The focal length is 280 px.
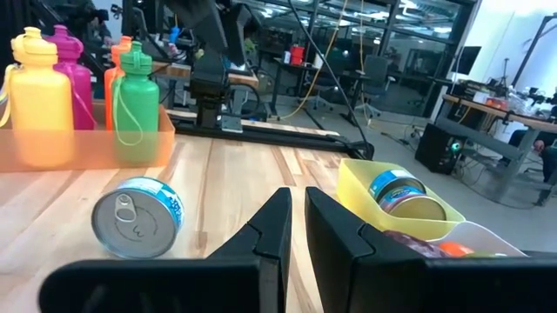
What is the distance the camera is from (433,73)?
480.4 cm

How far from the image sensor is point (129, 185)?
28.0 cm

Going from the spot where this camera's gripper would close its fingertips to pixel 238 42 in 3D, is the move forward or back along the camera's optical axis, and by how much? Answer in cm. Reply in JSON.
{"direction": "forward", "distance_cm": 22.3}

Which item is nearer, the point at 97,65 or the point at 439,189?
the point at 97,65

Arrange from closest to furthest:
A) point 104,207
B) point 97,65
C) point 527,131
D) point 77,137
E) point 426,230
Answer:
1. point 104,207
2. point 426,230
3. point 77,137
4. point 97,65
5. point 527,131

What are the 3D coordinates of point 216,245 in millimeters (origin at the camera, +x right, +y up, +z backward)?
(-75, -113, -349)

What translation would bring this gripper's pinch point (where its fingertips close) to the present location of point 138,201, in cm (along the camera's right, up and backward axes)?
(-14.7, -2.8, -17.0)

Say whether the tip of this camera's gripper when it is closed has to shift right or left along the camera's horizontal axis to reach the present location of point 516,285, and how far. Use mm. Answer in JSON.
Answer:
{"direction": "right", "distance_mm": 20}

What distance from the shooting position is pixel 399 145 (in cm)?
404.0

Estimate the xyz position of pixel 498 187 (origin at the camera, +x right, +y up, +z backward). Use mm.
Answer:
(2302, -342, -2900)

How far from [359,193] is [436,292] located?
414mm

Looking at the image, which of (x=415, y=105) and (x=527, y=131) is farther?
(x=415, y=105)

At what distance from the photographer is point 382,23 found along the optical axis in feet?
14.766

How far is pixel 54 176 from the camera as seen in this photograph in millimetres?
416

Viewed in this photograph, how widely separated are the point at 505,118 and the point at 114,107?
10.892ft

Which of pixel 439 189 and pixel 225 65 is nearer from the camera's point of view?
pixel 225 65

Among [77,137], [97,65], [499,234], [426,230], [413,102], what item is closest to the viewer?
[426,230]

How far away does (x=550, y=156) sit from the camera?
3.013 metres

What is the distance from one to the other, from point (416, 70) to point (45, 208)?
5.386 meters

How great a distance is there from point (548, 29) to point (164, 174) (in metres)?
4.649

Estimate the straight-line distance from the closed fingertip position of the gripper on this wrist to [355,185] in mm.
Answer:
356

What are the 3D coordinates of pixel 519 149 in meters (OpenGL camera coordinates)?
(2.358, 0.052, -2.713)

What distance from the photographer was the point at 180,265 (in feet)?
0.115

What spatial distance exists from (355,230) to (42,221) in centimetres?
39.9

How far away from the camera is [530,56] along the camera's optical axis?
3.416 meters

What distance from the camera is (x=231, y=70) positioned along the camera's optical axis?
5.528 ft

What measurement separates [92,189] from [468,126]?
395.1cm
